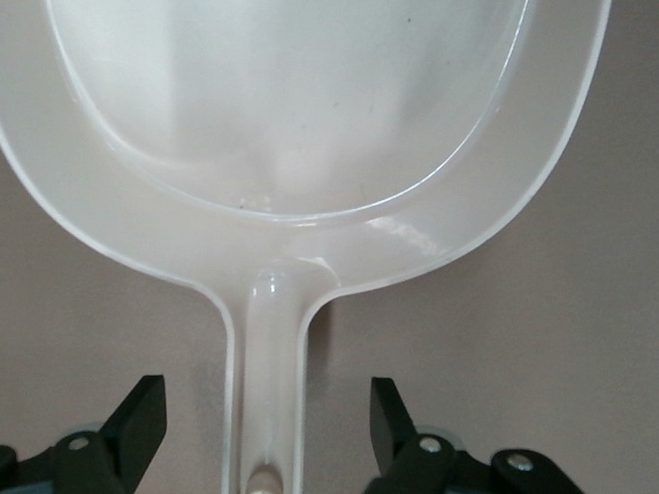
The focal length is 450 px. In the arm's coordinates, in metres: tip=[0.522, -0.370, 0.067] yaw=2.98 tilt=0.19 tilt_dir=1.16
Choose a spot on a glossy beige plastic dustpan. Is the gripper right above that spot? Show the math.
Glossy beige plastic dustpan: pixel (282, 137)
Going straight down, the gripper lands at: (268, 397)
Offset right in the picture ≈ 0.003 m
Offset up in the picture ≈ 0.096 m
Picture right, in the arm's axes = (cos(yaw), sin(yaw)) = (cos(2.98), sin(2.98)) = (-0.987, 0.161)
Picture up, in the arm's axes = (-sin(yaw), cos(yaw)) = (-0.161, -0.987)
Move = offset right × picture right + offset up × picture up = 0.003 × (-0.987, 0.161) + 0.096 × (-0.161, -0.987) = (-0.018, -0.094) m
New position = tip + move = (0.522, -0.370) + (-0.018, -0.094) = (0.504, -0.464) m
Length of the move = √((-0.018)² + (-0.094)²) = 0.096 m
Lined up (within 0.02 m)? 0.096 ≥ 0.02, so no
